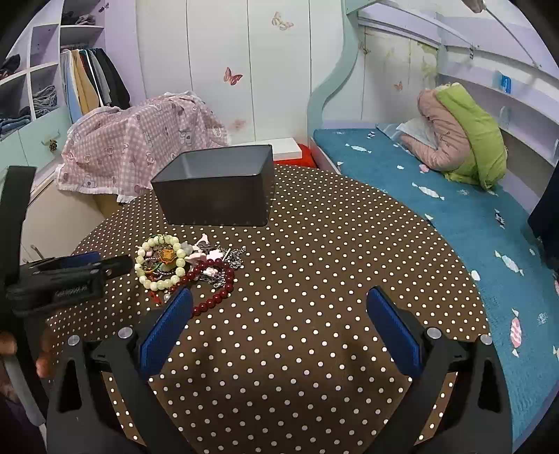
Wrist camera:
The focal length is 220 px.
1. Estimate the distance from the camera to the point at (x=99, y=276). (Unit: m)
0.114m, roughly.
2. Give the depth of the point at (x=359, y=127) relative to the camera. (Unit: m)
It's 1.437m away.
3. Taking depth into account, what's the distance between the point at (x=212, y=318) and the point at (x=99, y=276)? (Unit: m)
~0.101m
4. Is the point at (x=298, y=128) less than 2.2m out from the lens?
yes
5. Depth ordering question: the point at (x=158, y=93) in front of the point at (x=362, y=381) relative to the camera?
no
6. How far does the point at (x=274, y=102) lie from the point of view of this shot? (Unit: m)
The point at (x=274, y=102) sits about 1.290m away.
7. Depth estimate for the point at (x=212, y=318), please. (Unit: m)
It's about 0.168m away.
